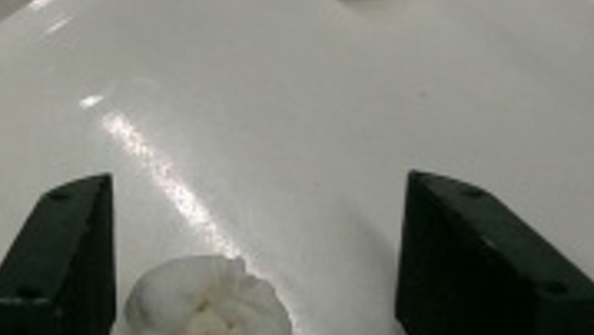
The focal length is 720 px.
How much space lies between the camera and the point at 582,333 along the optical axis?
0.227ft

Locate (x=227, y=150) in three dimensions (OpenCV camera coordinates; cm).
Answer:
(-1.3, -0.3, 12.9)

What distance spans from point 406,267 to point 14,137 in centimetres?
7.7

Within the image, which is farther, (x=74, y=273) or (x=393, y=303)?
(x=393, y=303)

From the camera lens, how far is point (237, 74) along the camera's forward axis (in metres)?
0.138

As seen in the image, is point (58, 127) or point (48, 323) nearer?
point (48, 323)

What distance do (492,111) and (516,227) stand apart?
5.7 cm

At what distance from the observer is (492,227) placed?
0.264 feet

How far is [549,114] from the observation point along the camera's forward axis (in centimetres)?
13.4

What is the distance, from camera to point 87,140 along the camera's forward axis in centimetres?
13.0

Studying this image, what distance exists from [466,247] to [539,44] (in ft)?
0.242

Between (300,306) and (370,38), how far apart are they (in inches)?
2.21

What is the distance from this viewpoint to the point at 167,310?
0.107 metres

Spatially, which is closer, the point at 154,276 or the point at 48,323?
the point at 48,323

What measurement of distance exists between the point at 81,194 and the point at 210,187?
0.040 meters

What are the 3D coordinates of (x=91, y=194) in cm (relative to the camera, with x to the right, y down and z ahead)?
(-2.6, 0.3, 8.7)

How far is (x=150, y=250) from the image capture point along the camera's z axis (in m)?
0.119

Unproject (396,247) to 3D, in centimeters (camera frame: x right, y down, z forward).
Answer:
(1.6, 1.3, 12.0)

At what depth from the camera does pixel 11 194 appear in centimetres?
12.4

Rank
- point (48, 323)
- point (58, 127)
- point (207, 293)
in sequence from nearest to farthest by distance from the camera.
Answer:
point (48, 323), point (207, 293), point (58, 127)

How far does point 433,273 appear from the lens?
88mm

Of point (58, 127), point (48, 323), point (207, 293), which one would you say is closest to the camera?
point (48, 323)
